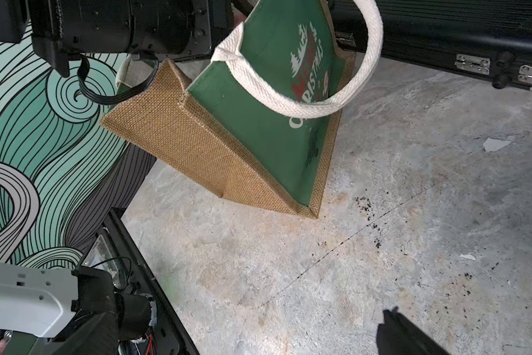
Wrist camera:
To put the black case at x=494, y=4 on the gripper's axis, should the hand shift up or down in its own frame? Up
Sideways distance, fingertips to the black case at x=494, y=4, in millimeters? 254 millimeters to the right
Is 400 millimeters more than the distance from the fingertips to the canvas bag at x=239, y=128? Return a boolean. True
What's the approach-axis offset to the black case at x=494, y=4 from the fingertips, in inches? 10.1 inches
